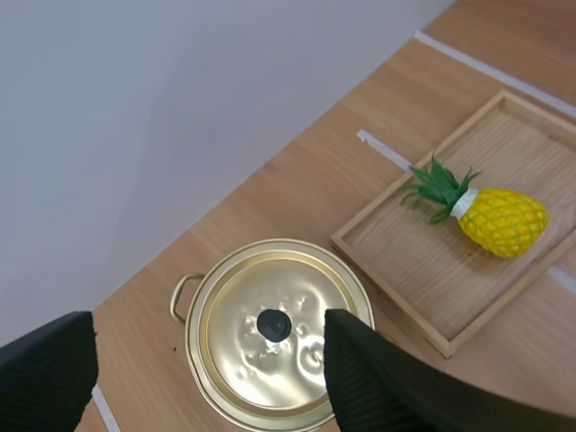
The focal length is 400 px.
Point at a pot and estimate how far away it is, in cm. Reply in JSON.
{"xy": [270, 336], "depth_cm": 33.4}
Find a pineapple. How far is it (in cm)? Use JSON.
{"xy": [498, 220], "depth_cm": 35.5}
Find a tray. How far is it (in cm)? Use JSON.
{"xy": [400, 252], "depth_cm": 42.4}
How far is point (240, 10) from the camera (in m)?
0.356
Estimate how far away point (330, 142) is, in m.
0.518
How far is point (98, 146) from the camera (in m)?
0.359
